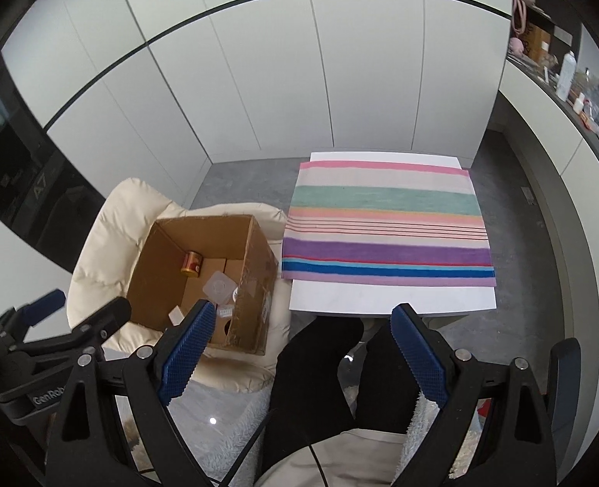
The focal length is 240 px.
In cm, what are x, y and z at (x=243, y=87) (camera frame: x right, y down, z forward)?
(-29.1, -81.7, 102.0)

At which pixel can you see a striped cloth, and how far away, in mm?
(385, 227), 618 mm

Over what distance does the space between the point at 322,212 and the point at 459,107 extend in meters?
0.911

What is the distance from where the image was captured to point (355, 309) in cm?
53.2

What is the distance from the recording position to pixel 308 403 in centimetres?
39.9

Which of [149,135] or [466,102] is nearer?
[466,102]

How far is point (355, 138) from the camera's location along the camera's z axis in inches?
48.82

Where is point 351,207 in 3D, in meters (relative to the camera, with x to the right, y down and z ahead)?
(0.149, -0.103, 0.669)

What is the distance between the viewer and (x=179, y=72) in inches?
35.90

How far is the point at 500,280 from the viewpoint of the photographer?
0.849 meters

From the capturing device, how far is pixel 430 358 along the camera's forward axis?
76mm

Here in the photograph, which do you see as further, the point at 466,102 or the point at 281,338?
the point at 466,102

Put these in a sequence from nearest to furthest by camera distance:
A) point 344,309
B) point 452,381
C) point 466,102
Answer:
1. point 452,381
2. point 344,309
3. point 466,102

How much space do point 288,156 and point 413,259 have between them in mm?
1160

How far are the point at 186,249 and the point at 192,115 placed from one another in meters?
1.038

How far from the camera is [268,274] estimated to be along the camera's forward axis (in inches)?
22.62

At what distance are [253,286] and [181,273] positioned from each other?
0.309m

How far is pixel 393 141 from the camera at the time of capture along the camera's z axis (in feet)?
3.882
